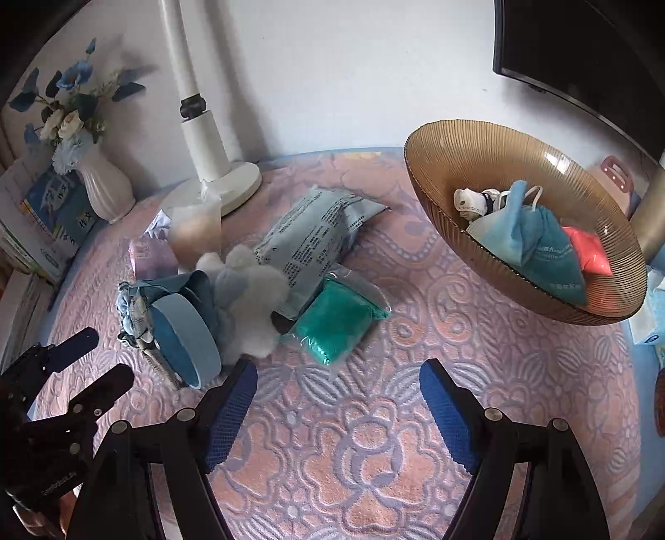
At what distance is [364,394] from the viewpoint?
0.157 meters

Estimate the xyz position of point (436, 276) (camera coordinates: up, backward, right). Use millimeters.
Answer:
(15, -197, 82)

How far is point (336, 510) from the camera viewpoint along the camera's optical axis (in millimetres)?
116

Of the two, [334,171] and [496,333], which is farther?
[334,171]

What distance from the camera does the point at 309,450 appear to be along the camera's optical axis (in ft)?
0.459

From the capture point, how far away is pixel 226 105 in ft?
0.909

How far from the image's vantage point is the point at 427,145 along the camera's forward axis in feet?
0.705

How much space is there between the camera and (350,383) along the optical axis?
6.37 inches

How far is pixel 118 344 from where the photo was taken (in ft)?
0.635

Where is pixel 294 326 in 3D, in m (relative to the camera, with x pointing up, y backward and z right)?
(-0.020, -0.162, -0.026)

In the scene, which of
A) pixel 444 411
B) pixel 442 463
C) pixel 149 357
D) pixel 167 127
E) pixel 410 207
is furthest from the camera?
pixel 167 127

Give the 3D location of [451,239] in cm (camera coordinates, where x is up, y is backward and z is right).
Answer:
(3.5, -14.8, 7.3)

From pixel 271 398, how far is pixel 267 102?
371 millimetres

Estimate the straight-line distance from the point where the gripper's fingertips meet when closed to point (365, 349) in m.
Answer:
0.048

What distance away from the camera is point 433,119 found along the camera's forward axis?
0.967 ft

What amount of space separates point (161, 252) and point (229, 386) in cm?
16.3

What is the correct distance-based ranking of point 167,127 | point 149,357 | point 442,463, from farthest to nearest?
point 167,127, point 149,357, point 442,463

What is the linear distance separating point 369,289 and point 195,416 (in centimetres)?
13.3

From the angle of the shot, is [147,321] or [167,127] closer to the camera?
[147,321]

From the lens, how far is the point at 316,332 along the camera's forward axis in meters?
0.156

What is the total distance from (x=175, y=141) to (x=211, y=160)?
130mm

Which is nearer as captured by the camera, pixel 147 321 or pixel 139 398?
pixel 147 321

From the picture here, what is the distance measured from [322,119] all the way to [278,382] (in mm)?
347

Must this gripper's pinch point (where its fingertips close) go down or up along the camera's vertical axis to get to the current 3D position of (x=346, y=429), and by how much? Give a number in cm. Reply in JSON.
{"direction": "down", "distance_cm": 4.8}

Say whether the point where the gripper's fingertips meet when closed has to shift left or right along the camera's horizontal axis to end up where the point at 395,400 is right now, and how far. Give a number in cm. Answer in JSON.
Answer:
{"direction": "right", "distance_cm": 3.7}

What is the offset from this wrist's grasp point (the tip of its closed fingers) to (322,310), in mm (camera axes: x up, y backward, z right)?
(26, -34, -9)

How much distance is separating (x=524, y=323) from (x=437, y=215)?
115mm
